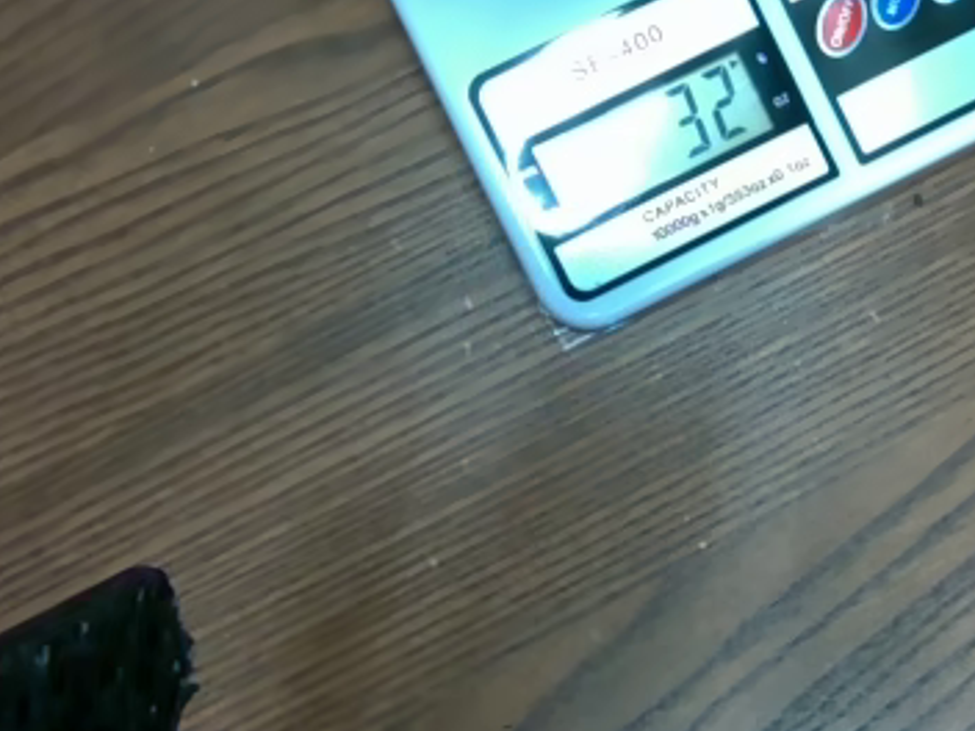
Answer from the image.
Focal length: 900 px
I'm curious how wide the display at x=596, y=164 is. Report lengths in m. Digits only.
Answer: 0.020
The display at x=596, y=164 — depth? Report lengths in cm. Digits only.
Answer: 20.3
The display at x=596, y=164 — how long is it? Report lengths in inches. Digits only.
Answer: 2.2
